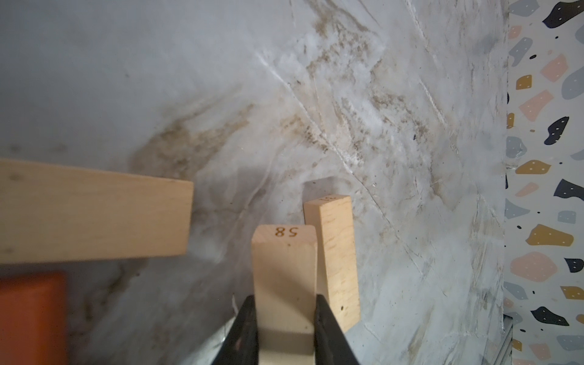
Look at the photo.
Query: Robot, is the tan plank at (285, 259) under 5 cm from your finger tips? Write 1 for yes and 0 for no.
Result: 1
